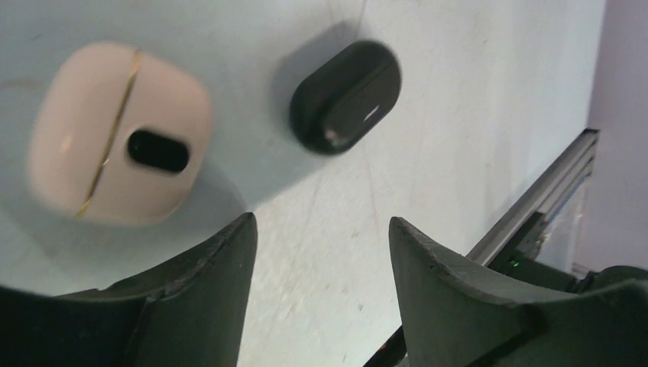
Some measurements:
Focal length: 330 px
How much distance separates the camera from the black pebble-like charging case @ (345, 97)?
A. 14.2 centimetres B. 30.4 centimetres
A

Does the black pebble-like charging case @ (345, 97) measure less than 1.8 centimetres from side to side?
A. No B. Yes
A

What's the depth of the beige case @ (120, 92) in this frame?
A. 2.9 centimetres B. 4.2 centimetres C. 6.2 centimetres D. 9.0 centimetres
D

